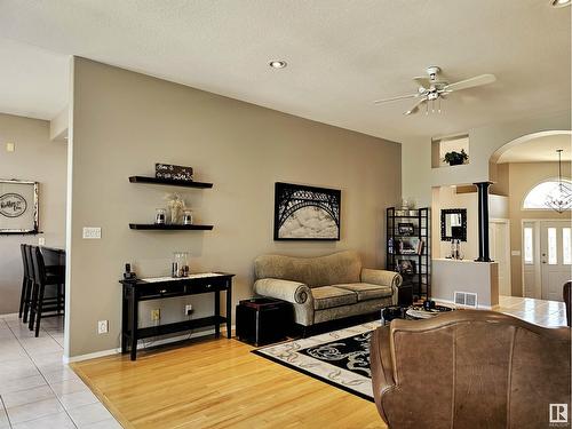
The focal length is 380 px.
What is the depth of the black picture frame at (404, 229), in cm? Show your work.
Edges: (397, 229), (415, 229)
Real size ≈ 33.7 cm
Size in the image = 415 - 397 = 18 px
Depth = focal length × real size / size in the image = 380 × 33.7 / 18 = 711.4 cm
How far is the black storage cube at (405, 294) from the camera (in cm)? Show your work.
Edges: (405, 283), (405, 307)
Real size ≈ 38.7 cm
Size in the image = 307 - 283 = 24 px
Depth = focal length × real size / size in the image = 380 × 38.7 / 24 = 612.8 cm
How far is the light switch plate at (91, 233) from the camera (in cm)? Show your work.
Edges: (82, 232), (101, 233)
Real size ≈ 19.3 cm
Size in the image = √((101 - 82)² + (233 - 232)²) = 19 px
Depth = focal length × real size / size in the image = 380 × 19.3 / 19 = 386.0 cm
